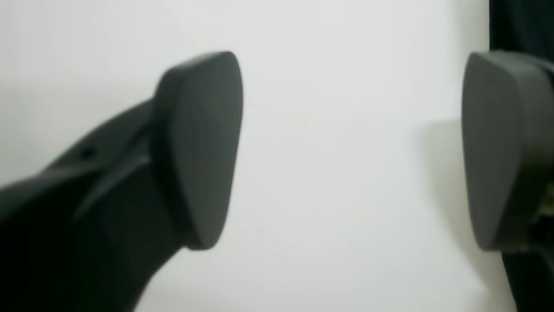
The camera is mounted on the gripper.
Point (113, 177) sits 8.0 centimeters from the camera.
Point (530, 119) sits 6.9 centimeters from the camera.
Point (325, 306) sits 28.0 centimeters from the camera.
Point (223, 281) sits 30.7 centimeters from the camera.
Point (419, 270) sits 25.1 centimeters from the camera.
